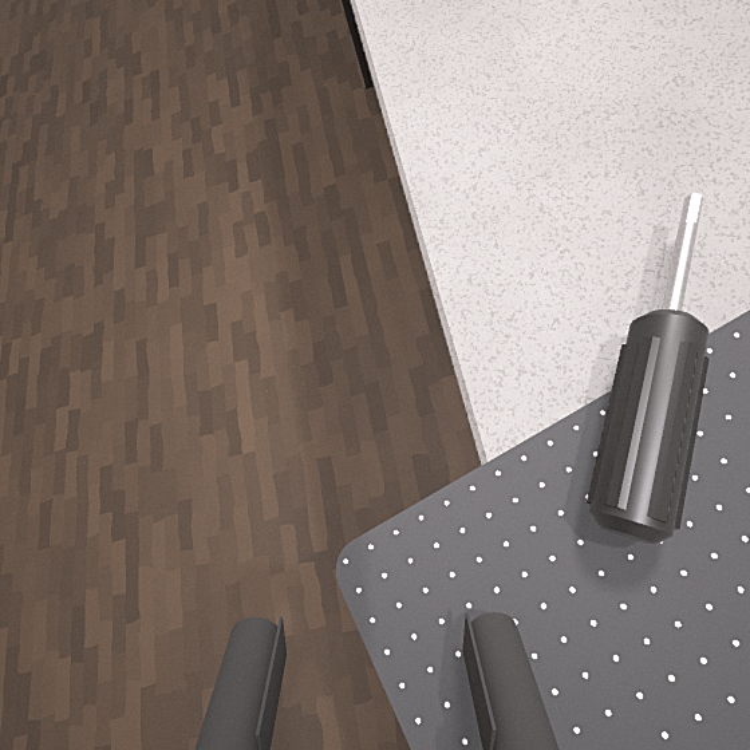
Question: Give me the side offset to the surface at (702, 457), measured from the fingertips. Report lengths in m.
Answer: 0.088 m to the right

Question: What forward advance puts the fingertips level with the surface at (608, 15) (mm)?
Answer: 134 mm

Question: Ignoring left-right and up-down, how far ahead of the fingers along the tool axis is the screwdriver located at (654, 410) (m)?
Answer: 0.017 m

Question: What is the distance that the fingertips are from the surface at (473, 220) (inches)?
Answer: 5.3 in

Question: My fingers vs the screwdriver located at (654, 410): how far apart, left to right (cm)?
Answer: 6.8 cm to the right

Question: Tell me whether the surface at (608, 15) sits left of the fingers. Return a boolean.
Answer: False

